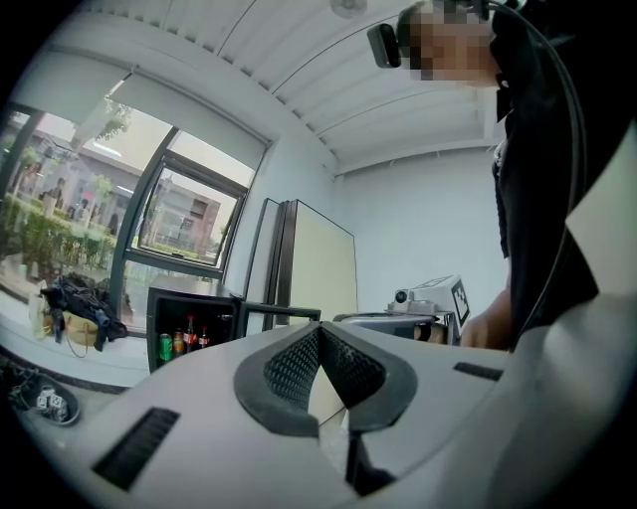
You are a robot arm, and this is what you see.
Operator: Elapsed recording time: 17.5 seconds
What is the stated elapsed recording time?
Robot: The stated elapsed recording time is 17.5 seconds.
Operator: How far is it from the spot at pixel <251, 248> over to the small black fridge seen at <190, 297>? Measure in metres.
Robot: 0.75 metres
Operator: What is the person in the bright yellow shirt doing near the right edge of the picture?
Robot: The person on the right is wearing black rather than bright yellow, and is standing with one arm lowered.
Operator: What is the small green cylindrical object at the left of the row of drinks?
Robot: A green drink can.
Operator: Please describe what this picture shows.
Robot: A wide-angle view past a gripper shows a white room with large windows, an open black mini fridge holding drinks, panels leaning near a wall, and a person standing on the right.
